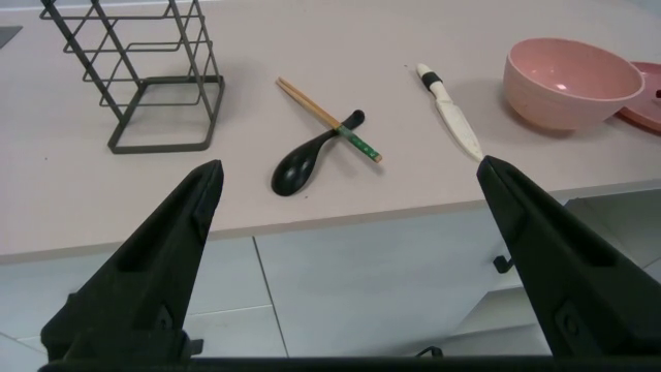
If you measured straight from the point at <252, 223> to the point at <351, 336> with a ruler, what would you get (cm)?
About 47 centimetres

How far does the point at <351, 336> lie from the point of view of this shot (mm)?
About 691 millimetres

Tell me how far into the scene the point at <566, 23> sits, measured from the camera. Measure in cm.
About 69 centimetres

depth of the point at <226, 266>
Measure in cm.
About 39 centimetres

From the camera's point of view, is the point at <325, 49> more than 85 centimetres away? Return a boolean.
False

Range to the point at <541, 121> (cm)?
About 41 centimetres

